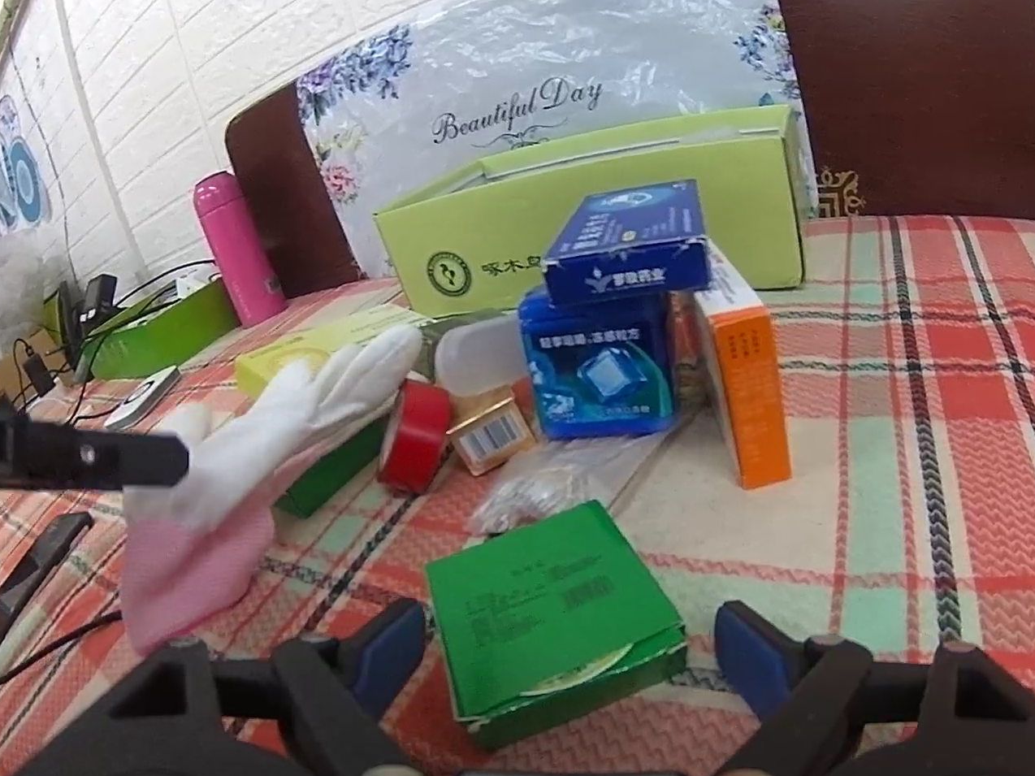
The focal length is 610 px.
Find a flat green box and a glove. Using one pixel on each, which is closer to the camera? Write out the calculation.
Flat green box: at (551, 610), depth ≈ 15.8 cm
Glove: at (274, 456), depth ≈ 21.0 cm
Comparison: 15.8 < 21.0
Closer: flat green box
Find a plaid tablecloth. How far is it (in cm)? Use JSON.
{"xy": [973, 464], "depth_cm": 18.2}
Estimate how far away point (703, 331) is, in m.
0.193
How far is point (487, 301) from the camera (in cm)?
40.1
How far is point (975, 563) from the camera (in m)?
0.151
